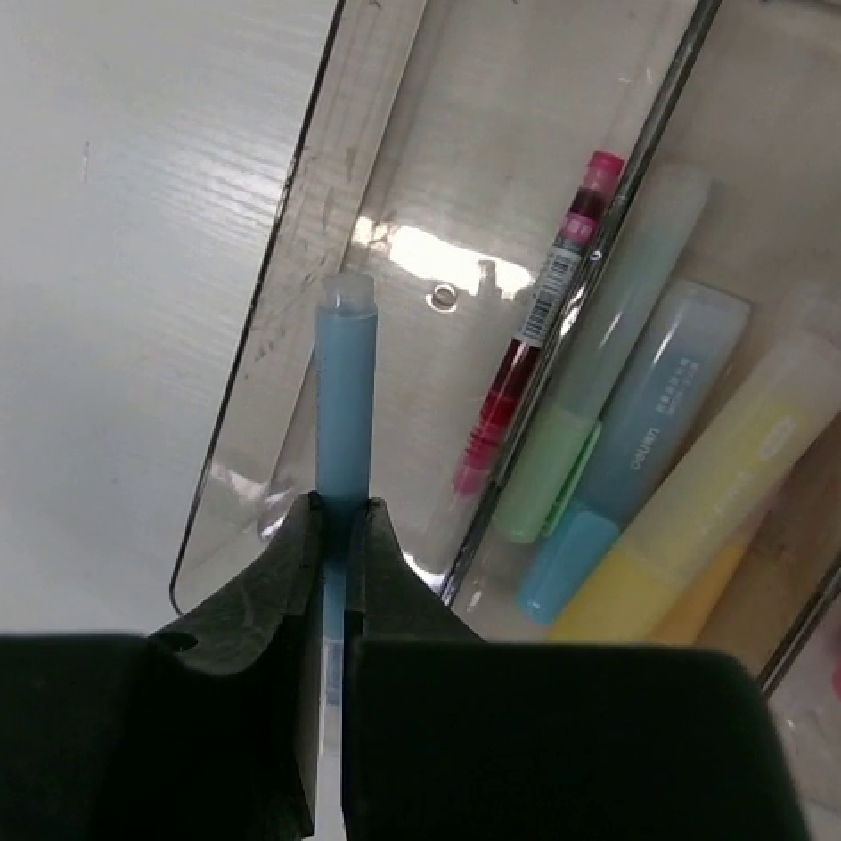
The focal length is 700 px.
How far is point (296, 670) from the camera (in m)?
0.040
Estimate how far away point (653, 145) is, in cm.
20.2
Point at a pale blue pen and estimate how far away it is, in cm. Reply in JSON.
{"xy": [344, 316], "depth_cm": 13.0}
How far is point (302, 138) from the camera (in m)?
0.228
